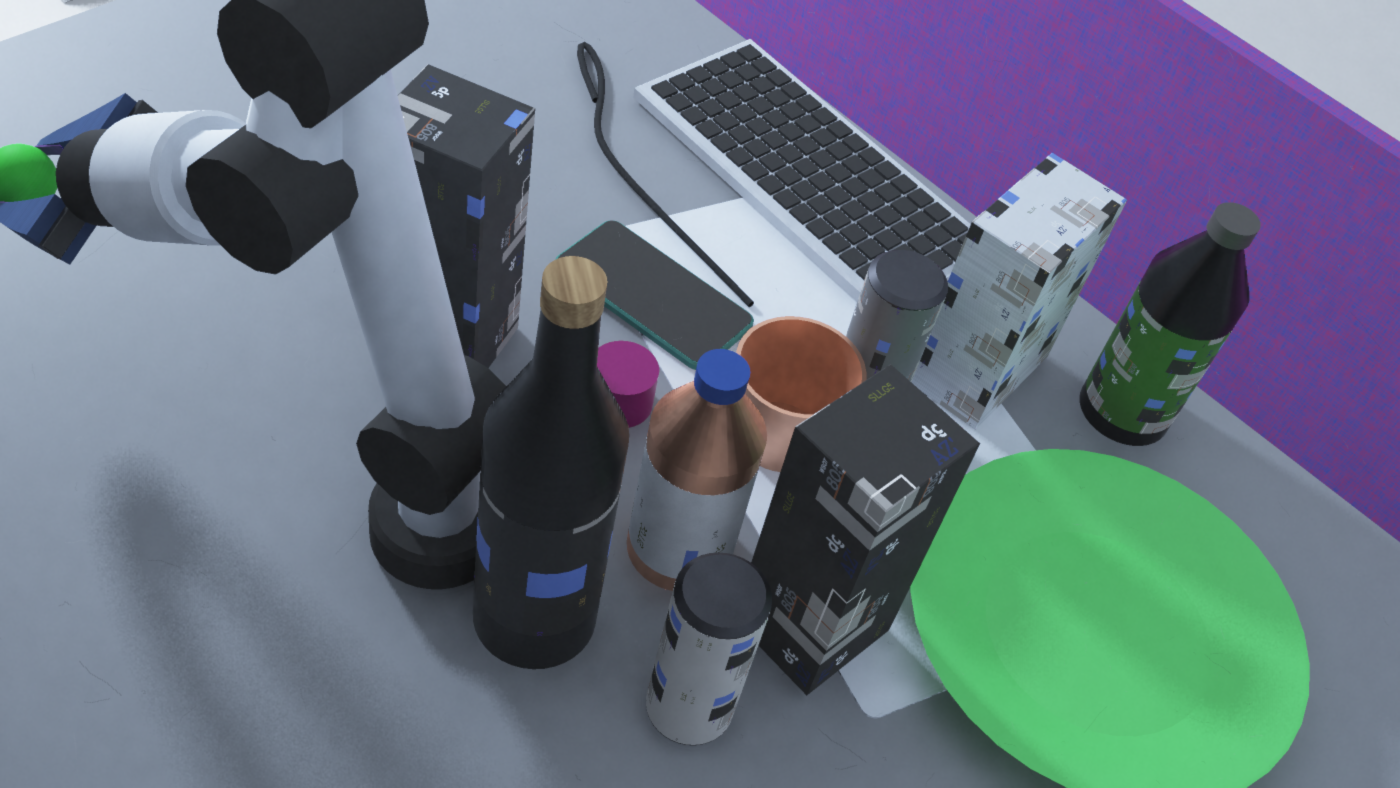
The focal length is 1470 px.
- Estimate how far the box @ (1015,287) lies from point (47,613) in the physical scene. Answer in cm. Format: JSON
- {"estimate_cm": 62.5}
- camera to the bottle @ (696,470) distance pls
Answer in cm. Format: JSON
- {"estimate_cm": 83.5}
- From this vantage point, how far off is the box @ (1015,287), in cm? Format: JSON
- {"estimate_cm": 95.2}
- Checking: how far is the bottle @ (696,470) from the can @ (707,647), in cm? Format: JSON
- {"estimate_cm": 10.9}
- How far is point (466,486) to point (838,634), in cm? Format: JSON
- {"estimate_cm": 23.3}
